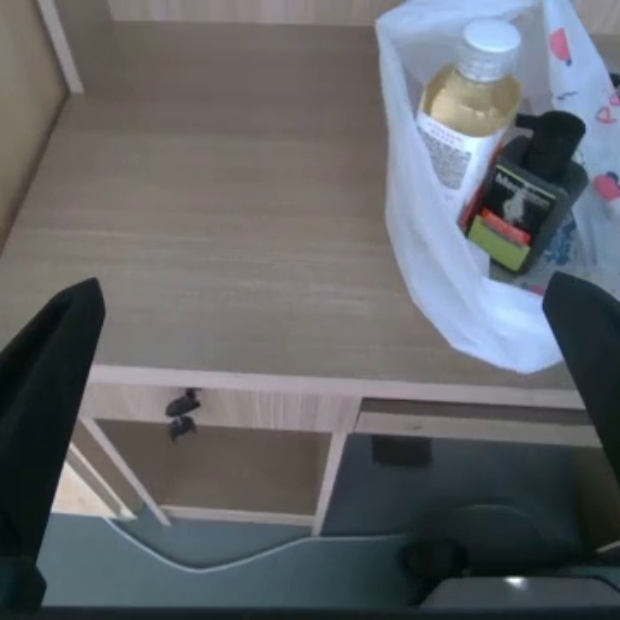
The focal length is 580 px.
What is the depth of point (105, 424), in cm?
65.7
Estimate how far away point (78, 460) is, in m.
0.767
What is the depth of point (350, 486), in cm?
107.8
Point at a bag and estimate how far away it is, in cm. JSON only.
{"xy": [484, 312], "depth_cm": 36.3}
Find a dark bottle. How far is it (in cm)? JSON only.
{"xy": [534, 186], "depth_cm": 40.3}
